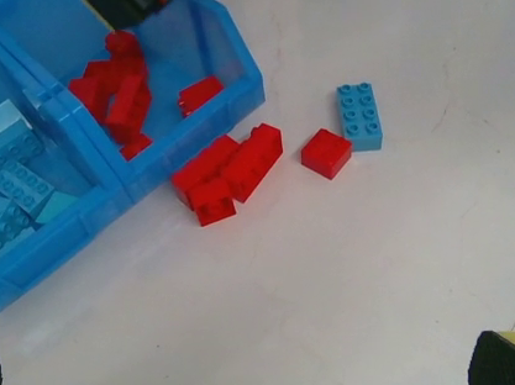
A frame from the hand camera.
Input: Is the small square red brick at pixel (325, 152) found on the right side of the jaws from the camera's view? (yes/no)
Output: Yes
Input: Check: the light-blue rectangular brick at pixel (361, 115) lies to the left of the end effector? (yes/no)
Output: No
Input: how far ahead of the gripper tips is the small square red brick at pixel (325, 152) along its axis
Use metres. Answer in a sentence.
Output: Along the gripper's pointing direction, the small square red brick at pixel (325, 152) lies ahead of the fingertips by 0.30 metres.
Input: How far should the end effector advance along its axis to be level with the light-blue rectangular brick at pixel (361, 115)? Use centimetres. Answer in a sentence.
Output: To be level with the light-blue rectangular brick at pixel (361, 115), the gripper must still advance 33 centimetres.
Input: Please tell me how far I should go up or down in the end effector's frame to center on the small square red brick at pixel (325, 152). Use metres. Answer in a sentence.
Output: The TCP, moving up or down in the gripper frame to center on the small square red brick at pixel (325, 152), needs to go 0.08 metres down.
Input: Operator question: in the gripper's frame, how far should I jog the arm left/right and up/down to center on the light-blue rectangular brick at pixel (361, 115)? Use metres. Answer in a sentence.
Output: The sideways and vertical offset from the gripper's axis to the light-blue rectangular brick at pixel (361, 115) is 0.11 metres right and 0.06 metres down.
